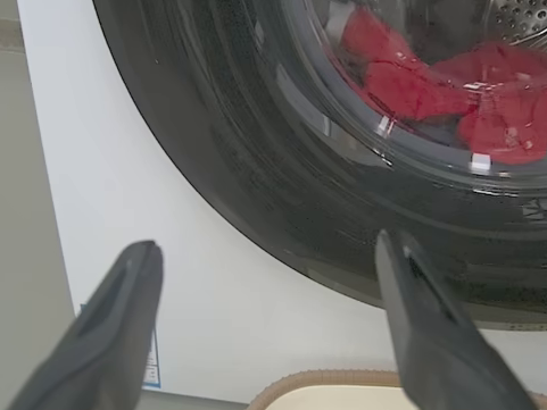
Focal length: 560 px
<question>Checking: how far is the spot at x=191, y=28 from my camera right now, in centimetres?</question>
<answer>~28 centimetres</answer>
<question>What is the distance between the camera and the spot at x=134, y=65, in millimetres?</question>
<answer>~288 millimetres</answer>
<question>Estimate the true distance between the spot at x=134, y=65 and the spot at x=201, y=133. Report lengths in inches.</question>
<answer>~2 inches</answer>
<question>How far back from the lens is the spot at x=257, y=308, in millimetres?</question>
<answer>~440 millimetres</answer>
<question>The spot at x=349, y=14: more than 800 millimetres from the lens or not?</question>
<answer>no</answer>
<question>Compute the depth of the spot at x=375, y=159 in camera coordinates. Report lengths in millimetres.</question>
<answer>~345 millimetres</answer>
